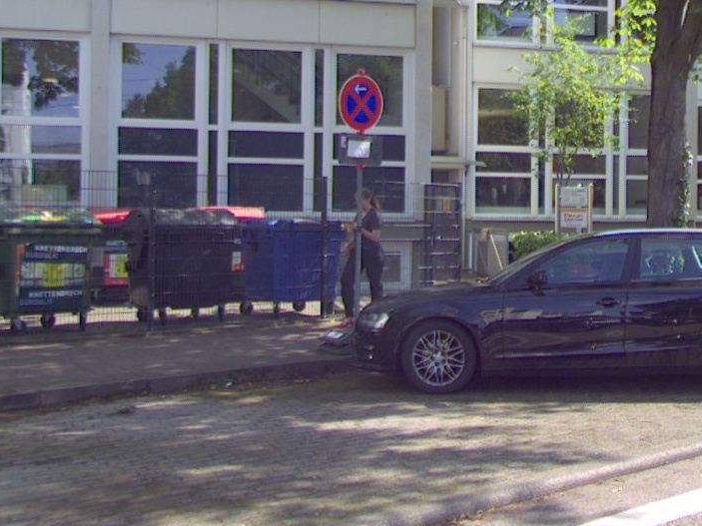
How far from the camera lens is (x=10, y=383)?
8986mm

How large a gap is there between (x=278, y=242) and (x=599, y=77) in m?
9.47

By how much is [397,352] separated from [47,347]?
4131 millimetres

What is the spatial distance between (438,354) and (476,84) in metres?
13.6

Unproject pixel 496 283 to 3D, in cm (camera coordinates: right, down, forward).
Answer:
(131, 18, 884)

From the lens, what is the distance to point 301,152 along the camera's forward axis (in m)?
17.1

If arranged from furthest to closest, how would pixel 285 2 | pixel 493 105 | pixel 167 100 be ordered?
pixel 493 105 > pixel 167 100 > pixel 285 2

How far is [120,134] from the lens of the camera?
54.3 feet

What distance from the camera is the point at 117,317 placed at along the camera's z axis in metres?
13.7

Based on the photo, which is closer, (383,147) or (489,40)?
(383,147)

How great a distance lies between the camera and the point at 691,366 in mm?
8533

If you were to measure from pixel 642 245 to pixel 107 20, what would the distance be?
10721 millimetres

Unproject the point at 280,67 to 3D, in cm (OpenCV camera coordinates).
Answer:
(-150, -405, 2124)

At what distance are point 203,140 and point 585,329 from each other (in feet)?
31.8

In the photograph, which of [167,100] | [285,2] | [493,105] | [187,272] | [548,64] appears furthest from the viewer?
[493,105]

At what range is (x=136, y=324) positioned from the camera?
41.3 feet

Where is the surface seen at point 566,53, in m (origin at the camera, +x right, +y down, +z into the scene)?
(4.83, -4.50, 21.69)

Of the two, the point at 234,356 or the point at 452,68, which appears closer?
the point at 234,356

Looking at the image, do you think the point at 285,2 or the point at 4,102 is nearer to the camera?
the point at 285,2

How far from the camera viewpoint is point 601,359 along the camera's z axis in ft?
28.2

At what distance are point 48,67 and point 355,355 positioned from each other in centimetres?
1111

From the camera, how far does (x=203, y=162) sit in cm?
1677

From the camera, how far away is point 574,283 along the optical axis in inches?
337
